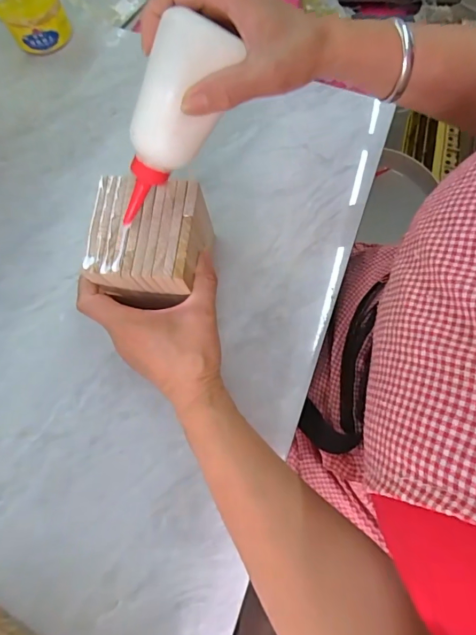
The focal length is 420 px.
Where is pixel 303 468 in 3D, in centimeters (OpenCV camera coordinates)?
(6.1, 13.4, 43.1)

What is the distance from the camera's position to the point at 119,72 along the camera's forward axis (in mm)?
487

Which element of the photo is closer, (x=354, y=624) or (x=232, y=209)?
(x=354, y=624)

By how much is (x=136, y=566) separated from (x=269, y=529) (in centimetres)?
14.2

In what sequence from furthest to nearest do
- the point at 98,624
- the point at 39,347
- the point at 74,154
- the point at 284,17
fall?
the point at 74,154
the point at 39,347
the point at 98,624
the point at 284,17

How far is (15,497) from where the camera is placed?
392 mm

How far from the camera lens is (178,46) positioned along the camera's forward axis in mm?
224

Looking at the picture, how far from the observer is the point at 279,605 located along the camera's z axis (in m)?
0.283

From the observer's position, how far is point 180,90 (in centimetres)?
24.0

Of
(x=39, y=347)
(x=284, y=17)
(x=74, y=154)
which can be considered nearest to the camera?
(x=284, y=17)

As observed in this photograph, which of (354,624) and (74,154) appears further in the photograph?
(74,154)

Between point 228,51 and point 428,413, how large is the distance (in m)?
0.227

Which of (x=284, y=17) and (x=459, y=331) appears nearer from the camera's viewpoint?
(x=459, y=331)

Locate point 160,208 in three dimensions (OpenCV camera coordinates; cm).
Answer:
(-6.4, -9.1, 32.7)

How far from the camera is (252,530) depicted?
30.4cm

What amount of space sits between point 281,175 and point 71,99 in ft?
0.935

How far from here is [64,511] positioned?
0.389m

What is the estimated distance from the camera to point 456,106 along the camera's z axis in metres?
0.302

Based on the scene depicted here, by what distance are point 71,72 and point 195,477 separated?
49.8 centimetres

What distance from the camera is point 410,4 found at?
1.617ft

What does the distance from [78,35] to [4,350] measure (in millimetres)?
426

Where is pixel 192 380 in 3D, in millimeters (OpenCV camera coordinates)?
(-36, 44, 343)

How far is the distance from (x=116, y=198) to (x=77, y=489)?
250 millimetres
